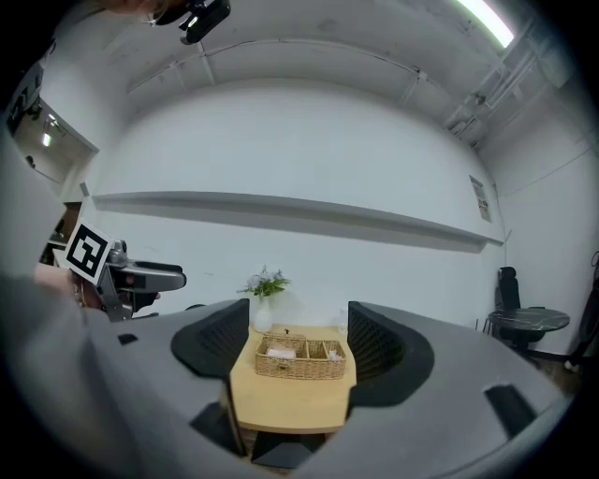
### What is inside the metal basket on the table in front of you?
The basket isn't metal but looks woven, like wicker, and it has something whitish in it.

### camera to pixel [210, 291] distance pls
Roughly 31.0 in.

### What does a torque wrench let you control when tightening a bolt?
How much turning force is applied

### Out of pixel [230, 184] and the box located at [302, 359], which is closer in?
The box located at [302, 359].

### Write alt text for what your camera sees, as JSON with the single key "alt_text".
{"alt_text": "Fisheye view between two gripper jaws of a wooden table with a woven basket and a vase of flowers against a white wall."}

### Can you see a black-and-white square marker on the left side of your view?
Yes, there is a black-and-white square marker on the left.

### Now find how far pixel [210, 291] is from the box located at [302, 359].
Roughly 28.5 in.

